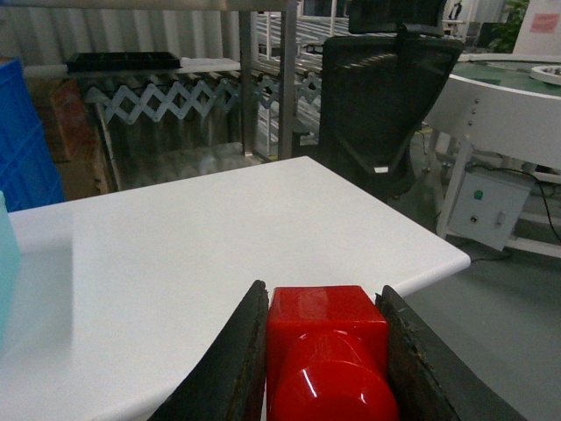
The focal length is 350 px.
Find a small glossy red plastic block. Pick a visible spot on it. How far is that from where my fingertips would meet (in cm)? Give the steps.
Where the fingertips would meet: pixel (316, 298), depth: about 10.1 cm
Small glossy red plastic block: pixel (328, 352), depth: about 7.5 cm
Ahead = object depth - fingertip depth = 7.5 - 10.1 = -2.6 cm
Right of the fingertips: about 0.0 cm
Down from the fingertips: about 0.6 cm
Straight-line distance = sqrt(ahead^2 + right^2 + down^2) = sqrt((-2.6)^2 + 0.0^2 + 0.6^2) = 2.7 cm
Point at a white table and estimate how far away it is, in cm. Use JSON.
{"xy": [218, 246], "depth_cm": 57.4}
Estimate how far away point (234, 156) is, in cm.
165.7
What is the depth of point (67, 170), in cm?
107.2
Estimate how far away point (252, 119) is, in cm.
156.1
